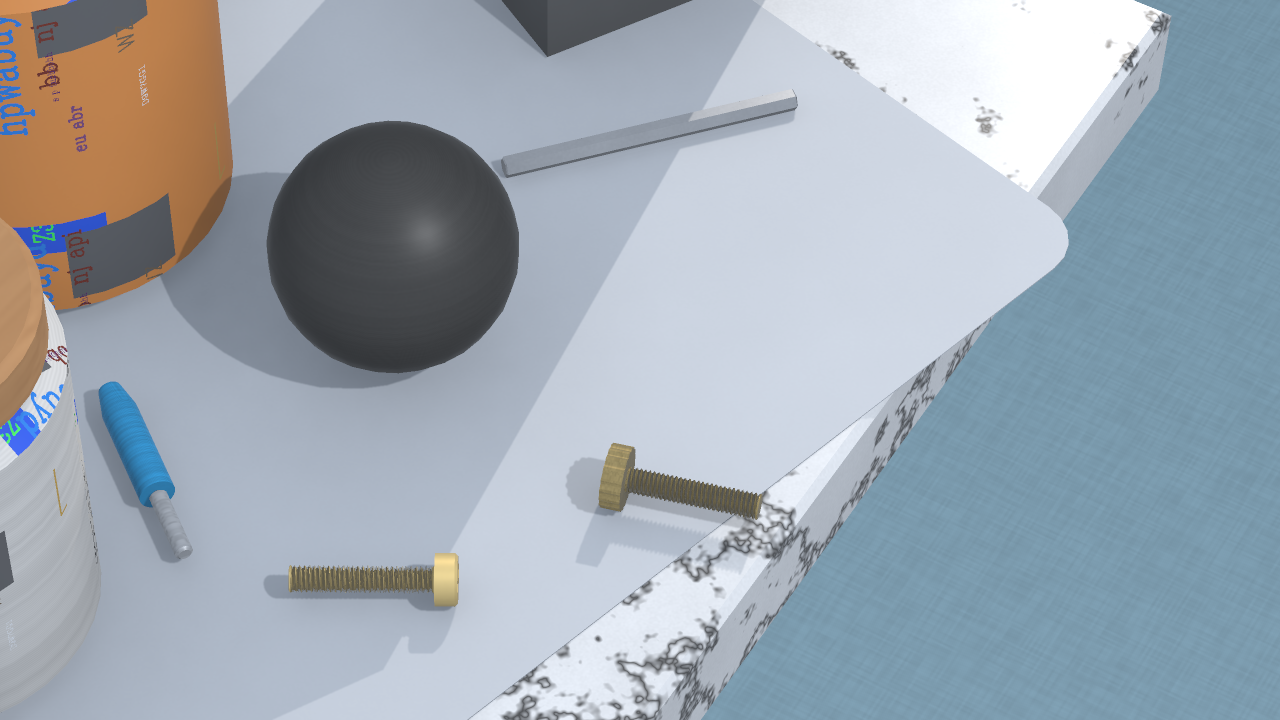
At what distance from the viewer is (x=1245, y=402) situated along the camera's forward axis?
6.455 ft

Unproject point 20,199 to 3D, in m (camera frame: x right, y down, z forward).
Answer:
(-0.135, -0.035, 0.781)

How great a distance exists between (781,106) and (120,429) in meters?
0.183

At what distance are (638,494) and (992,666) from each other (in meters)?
1.091

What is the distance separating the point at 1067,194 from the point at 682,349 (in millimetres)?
119

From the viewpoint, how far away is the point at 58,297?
2.646 feet

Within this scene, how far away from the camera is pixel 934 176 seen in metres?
0.851

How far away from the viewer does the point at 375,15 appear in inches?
34.79

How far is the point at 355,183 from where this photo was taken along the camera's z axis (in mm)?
770

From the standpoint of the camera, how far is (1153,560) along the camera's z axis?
189.4 cm

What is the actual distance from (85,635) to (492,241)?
0.399 feet

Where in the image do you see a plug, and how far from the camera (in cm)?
(142, 462), 77.8 cm

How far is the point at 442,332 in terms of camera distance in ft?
2.551

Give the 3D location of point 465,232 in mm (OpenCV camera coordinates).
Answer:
(-38, -27, 772)

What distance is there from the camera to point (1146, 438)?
1949mm

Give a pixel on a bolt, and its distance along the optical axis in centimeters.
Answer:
(667,487), 77.5 centimeters

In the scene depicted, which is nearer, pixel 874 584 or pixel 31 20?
pixel 31 20

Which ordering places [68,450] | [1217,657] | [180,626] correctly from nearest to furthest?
[68,450] → [180,626] → [1217,657]

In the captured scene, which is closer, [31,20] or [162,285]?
[31,20]
